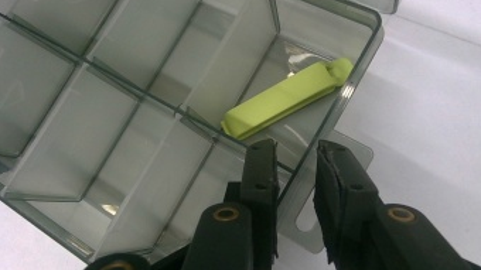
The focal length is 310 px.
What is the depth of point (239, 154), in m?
0.148
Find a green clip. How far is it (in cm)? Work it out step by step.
Pixel: (287, 96)
Opposite edges: (279, 82), (295, 111)
Size in the image = sqrt((295 - 279)^2 + (111 - 82)^2) = 33 px
Physical size: about 1.5 cm
Depth = focal length * physical size / size in the image = 310 * 1.5 / 33 = 14.1 cm
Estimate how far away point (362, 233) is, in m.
0.073
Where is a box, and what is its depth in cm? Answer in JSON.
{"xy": [78, 96], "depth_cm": 12.8}
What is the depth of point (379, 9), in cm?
15.2
